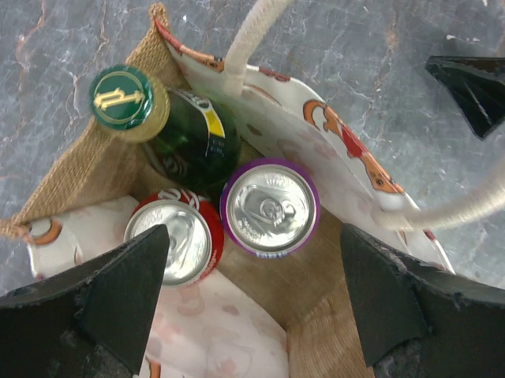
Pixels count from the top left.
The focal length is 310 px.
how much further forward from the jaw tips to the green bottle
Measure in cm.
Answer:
Estimated 4.9 cm.
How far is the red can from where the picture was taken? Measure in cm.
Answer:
Somewhere near 18.9 cm.
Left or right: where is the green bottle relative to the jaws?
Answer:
The green bottle? left.
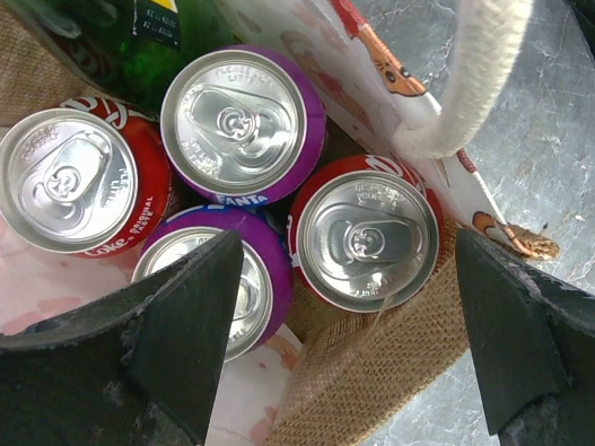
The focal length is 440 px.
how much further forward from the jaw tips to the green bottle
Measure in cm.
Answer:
Estimated 5.5 cm.
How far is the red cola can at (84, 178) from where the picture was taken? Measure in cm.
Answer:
Somewhere near 16.1 cm.
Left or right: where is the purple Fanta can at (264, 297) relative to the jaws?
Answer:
The purple Fanta can at (264, 297)? left.
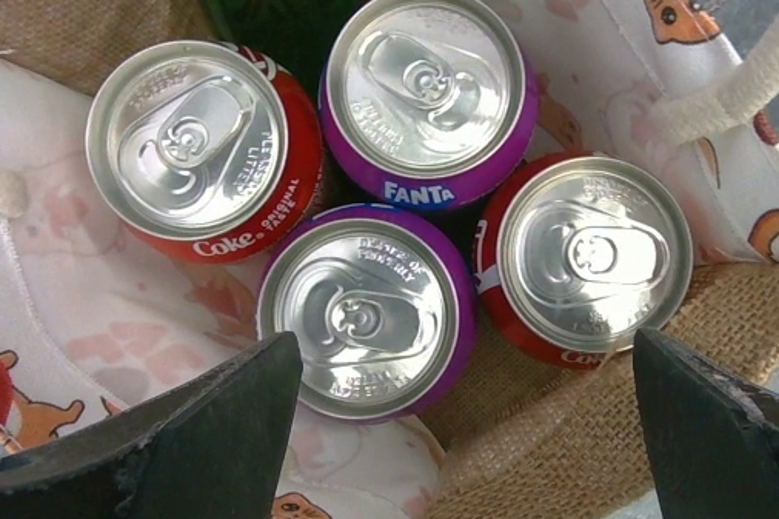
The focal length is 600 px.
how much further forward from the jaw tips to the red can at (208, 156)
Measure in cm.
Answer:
Estimated 4.4 cm.
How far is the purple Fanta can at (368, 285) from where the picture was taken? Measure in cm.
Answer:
Somewhere near 16.2 cm.
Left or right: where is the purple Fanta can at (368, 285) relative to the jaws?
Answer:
The purple Fanta can at (368, 285)? left.
